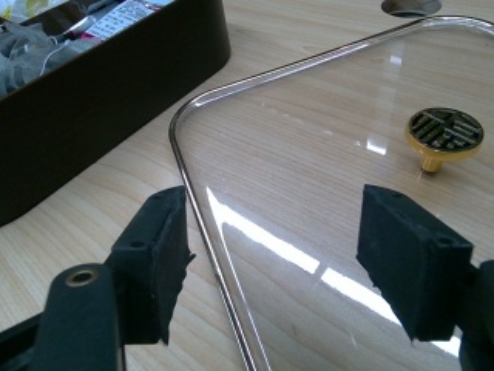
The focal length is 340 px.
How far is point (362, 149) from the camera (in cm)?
19.7
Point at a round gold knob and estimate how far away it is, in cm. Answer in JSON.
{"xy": [443, 133], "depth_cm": 15.8}
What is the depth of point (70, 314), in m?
0.055
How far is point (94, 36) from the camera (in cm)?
23.6
